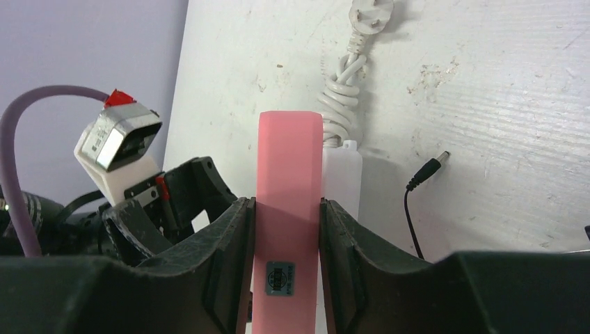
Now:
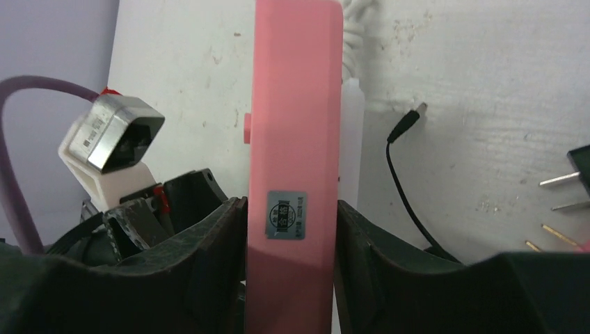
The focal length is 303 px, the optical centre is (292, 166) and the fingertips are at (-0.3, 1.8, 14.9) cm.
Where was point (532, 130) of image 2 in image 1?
[557, 192]
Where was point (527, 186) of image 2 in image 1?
[547, 250]
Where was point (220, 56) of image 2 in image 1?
[264, 85]
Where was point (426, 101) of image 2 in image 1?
[449, 149]
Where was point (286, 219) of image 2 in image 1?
[280, 281]
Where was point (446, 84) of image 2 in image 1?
[469, 135]
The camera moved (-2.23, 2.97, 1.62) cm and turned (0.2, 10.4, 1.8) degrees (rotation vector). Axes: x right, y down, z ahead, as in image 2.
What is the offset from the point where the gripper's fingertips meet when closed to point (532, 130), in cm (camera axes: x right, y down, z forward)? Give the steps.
Same point in image 1: (557, 192)
Lens distortion: small
Corrected for the turn = (557, 192) rotated by (-0.2, -10.4, -1.8) degrees = (473, 183)
Disparity in x = 473 − 532 = -59 px
Pixels from centre = 473 − 292 = 181 px
Depth = (focal length × move right − pixels from centre × move ahead) / disparity = (303 × (-2.23) − 181 × 1.62) / (-59) = (-675.69 − 293.22) / (-59) = -968.91 / (-59) = 16.4 cm
Right of the camera ≈ 13.2 cm
Down from the camera ≈ -2.0 cm
Offset = (right, down, depth) − fingertips = (13.2, -2.0, 16.4) − (-0.3, 1.8, 14.9) = (13.5, -3.8, 1.5) cm
Between the fingers? no
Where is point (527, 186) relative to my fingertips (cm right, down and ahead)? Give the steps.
Same point in image 1: (547, 250)
Lens distortion: small
Corrected for the turn = (547, 250) rotated by (-0.2, -10.4, -1.8) degrees = (467, 235)
Disparity in x = 467 − 527 = -60 px
Pixels from centre = 467 − 292 = 175 px
Depth = (focal length × move right − pixels from centre × move ahead) / disparity = (303 × (-2.23) − 175 × 1.62) / (-60) = (-675.69 − 283.5) / (-60) = -959.19 / (-60) = 16.0 cm
Right of the camera ≈ 12.6 cm
Down from the camera ≈ 1.1 cm
Offset = (right, down, depth) − fingertips = (12.6, 1.1, 16.0) − (-0.3, 1.8, 14.9) = (12.9, -0.7, 1.1) cm
Between the fingers? no
